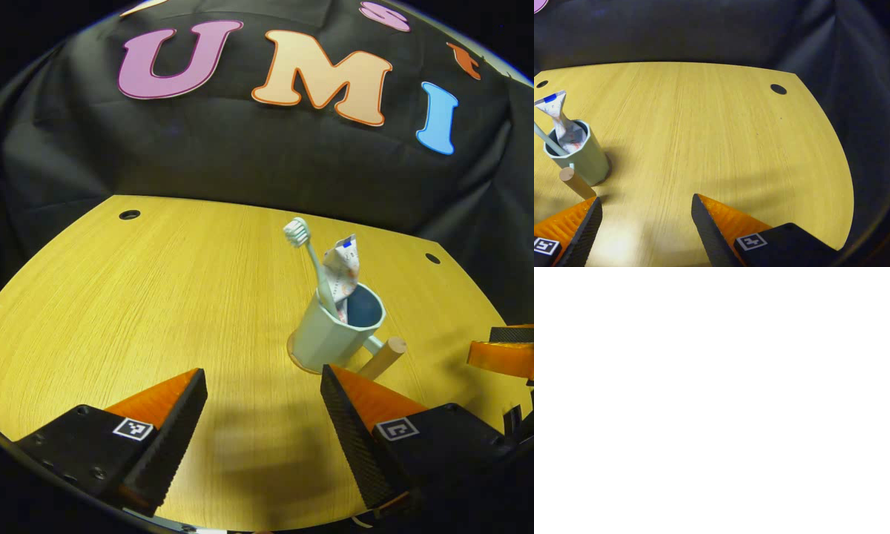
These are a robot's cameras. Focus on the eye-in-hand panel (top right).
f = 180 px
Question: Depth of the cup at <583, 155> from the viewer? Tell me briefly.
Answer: I'd say 17.2 cm.

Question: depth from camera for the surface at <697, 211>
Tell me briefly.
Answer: Looks like 13.8 cm.

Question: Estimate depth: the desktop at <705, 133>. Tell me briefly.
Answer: The camera is 34.2 cm from the desktop at <705, 133>.

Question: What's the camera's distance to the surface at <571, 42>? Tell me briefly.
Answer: Around 39.4 cm.

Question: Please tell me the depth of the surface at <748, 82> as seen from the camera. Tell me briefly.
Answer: Around 49.6 cm.

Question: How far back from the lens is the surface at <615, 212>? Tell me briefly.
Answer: The camera is 20.8 cm from the surface at <615, 212>.

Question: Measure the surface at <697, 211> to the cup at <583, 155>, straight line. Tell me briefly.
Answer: The distance is about 15.4 cm.

